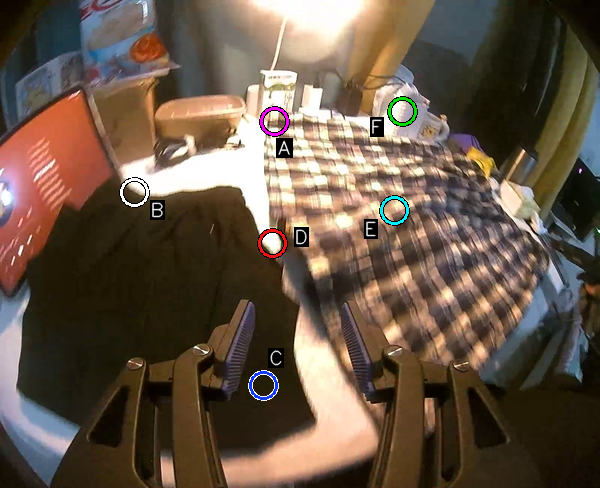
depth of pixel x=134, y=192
0.212 m.
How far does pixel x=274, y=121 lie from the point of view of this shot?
0.402 m.
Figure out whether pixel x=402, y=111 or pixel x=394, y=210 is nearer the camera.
Pixel x=394, y=210.
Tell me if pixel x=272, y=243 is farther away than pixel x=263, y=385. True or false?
True.
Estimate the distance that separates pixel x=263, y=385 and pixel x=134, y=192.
0.243 m.
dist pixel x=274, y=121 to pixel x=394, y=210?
0.301 m.
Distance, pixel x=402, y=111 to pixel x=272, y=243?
0.436 m.
